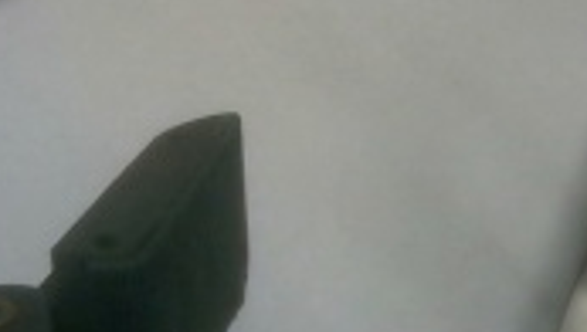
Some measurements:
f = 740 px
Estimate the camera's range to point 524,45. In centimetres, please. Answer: 17.3 cm.
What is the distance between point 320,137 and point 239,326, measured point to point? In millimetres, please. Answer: 47 mm.
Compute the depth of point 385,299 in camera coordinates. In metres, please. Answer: 0.168 m.
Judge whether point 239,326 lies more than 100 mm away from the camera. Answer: Yes.
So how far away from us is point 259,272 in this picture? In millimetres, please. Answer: 175 mm.
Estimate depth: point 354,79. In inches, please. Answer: 7.0 in.
